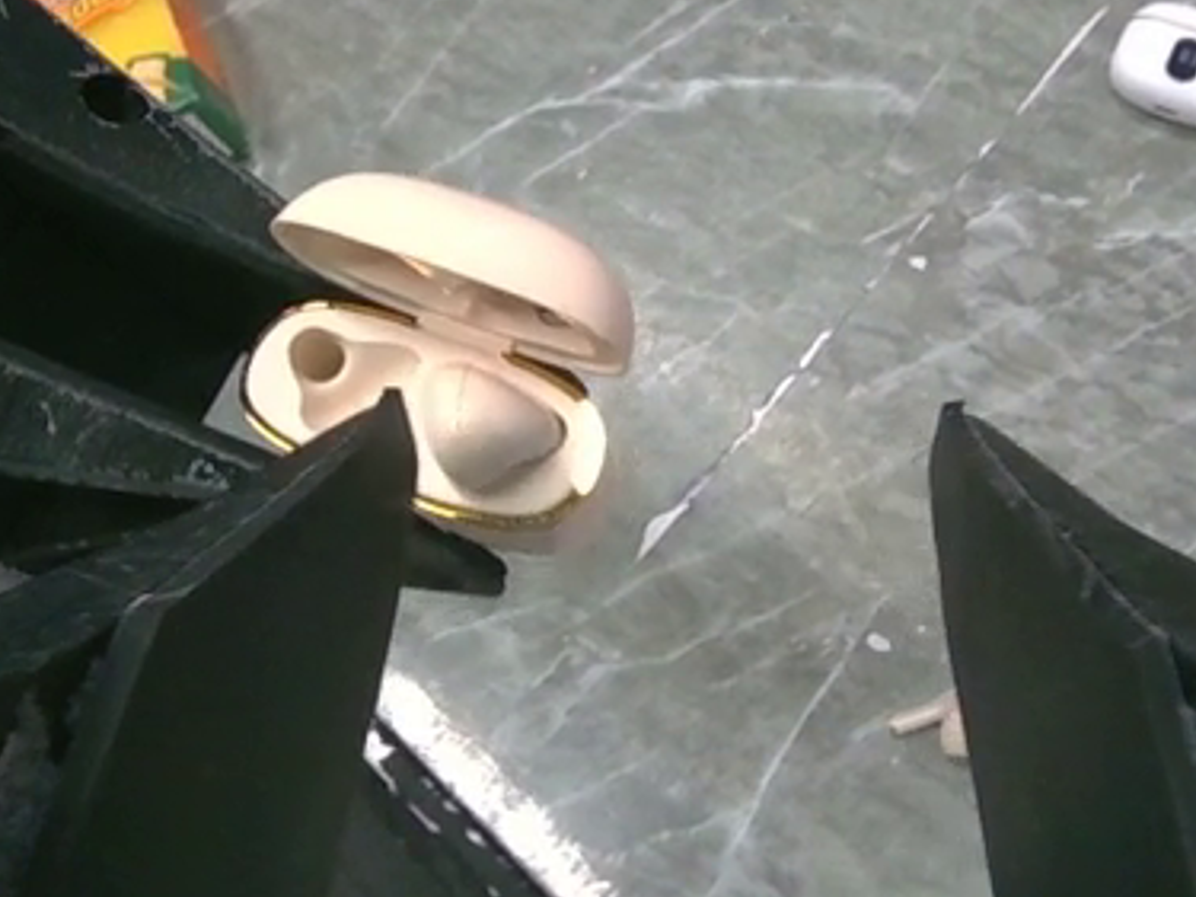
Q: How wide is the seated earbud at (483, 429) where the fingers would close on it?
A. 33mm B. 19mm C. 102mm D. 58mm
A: B
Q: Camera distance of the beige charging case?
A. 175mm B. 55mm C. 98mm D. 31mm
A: A
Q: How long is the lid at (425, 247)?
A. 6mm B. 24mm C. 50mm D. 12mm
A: C
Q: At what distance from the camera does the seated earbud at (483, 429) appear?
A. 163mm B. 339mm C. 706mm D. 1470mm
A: A
